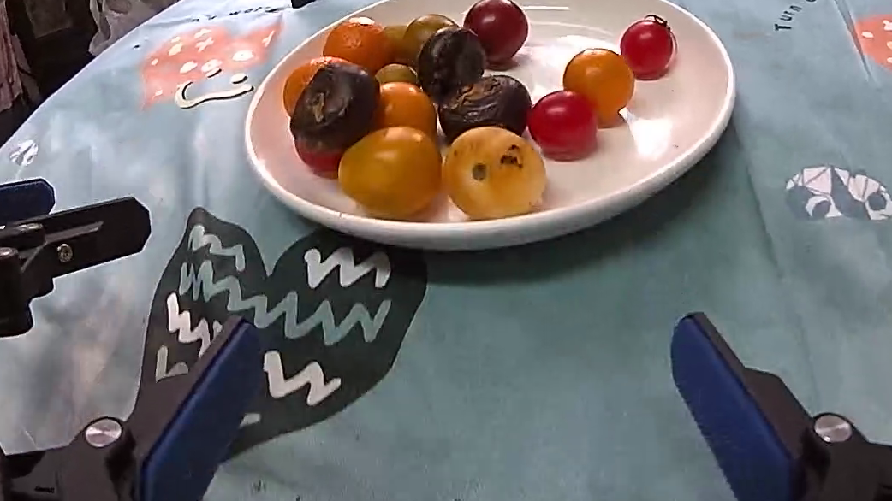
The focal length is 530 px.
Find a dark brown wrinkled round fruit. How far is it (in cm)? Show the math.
Pixel: (499, 101)
Endpoints: (439, 111), (530, 103)
Apparent size = √((530 - 439)² + (111 - 103)²) = 91 px
True size ≈ 4.3 cm
Depth = focal length · true size / apparent size = 530 · 4.3 / 91 = 25.0 cm
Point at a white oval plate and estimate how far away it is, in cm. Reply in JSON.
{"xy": [674, 116], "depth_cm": 24.7}
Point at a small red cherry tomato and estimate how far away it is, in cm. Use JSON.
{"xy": [499, 24], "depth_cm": 29.7}
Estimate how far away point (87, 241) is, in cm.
12.5
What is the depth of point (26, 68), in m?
1.419
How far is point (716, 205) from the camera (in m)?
0.204
